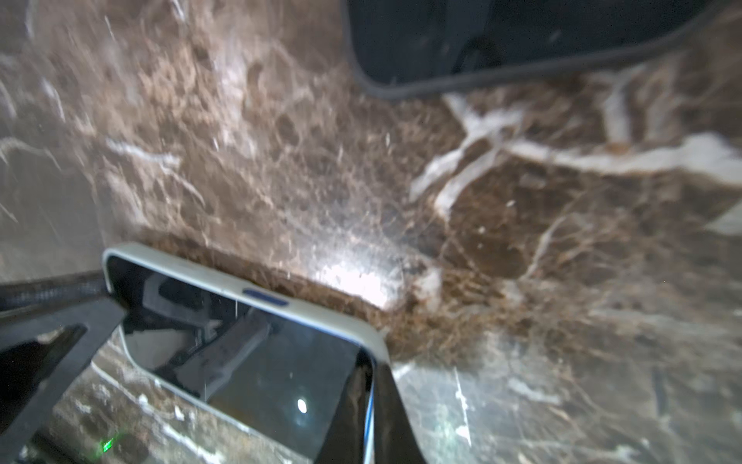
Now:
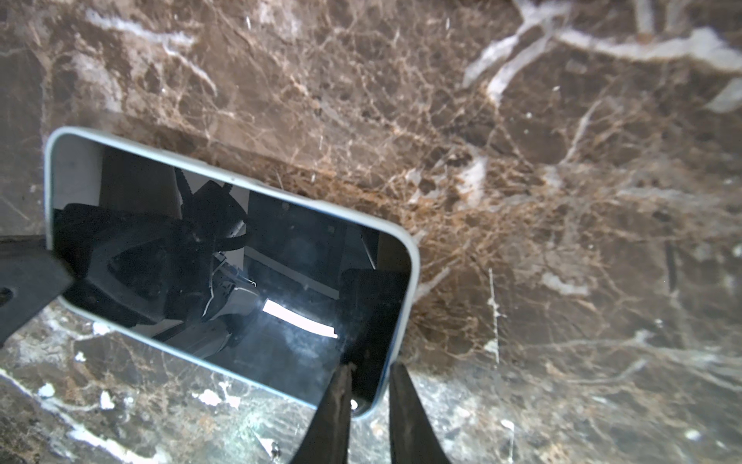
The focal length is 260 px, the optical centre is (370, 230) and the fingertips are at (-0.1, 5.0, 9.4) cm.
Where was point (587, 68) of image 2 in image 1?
[547, 183]
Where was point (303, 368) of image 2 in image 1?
[301, 434]
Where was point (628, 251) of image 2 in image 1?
[605, 370]
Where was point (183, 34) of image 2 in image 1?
[171, 155]
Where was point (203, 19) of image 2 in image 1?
[182, 141]
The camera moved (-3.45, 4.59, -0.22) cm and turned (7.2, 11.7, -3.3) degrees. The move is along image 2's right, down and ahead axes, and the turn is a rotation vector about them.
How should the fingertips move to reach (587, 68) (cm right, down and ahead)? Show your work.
Match in image 1: (547, 183)
Lens distortion: small
Without the rotation = (547, 183) rotated by (-7.2, -11.7, 3.3) degrees = (478, 227)
Disparity in y = 227 - 68 = 159 px
Pixels from centre = 227 - 230 = -3 px
Depth = (focal length * move down - pixels from centre * move ahead) / disparity = (260 * 4.59 - (-3) * (-0.22)) / 159 = (1193.4 - 0.66) / 159 = 1192.74 / 159 = 7.5 cm
Right of the camera ~ 6.3 cm
Down from the camera ~ -4.4 cm
Offset = (right, down, depth) - fingertips = (6.3, -4.4, 7.5) - (-0.1, 5.0, 9.4) = (6.4, -9.4, -1.9) cm
Between the fingers? no
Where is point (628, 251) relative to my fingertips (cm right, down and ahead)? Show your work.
Match in image 1: (605, 370)
Lens distortion: small
Without the rotation = (605, 370) rotated by (-7.2, -11.7, 3.3) degrees = (527, 402)
Disparity in y = 402 - 251 = 151 px
Pixels from centre = 402 - 230 = 172 px
Depth = (focal length * move down - pixels from centre * move ahead) / disparity = (260 * 4.59 - 172 * (-0.22)) / 151 = (1193.4 - (-37.84)) / 151 = 1231.24 / 151 = 8.2 cm
Right of the camera = (x - centre x) * depth / focal length = (628 - 370) * 8.2 / 260 = 8.1 cm
Down from the camera = (y - centre y) * depth / focal length = (251 - 230) * 8.2 / 260 = 0.7 cm
Offset = (right, down, depth) - fingertips = (8.1, 0.7, 8.2) - (-0.1, 5.0, 9.4) = (8.2, -4.3, -1.2) cm
Between the fingers? no
